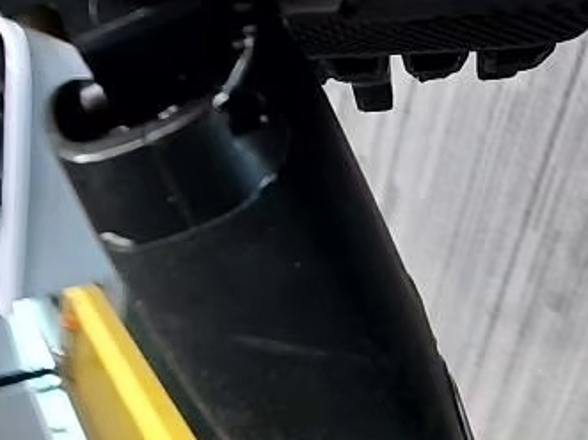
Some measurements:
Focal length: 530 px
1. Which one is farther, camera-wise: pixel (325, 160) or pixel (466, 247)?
Pixel (466, 247) is further away.
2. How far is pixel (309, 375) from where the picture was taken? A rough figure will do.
I'd say 7 cm.
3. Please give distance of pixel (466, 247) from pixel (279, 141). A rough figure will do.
approx 78 cm
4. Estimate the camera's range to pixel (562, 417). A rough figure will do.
Approximately 69 cm.
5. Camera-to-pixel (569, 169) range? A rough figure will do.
I'd say 64 cm.
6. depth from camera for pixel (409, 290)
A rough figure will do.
About 7 cm.
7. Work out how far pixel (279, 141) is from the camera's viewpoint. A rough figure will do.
6 cm, roughly.
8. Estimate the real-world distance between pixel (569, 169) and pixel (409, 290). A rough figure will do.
Roughly 66 cm in a straight line.
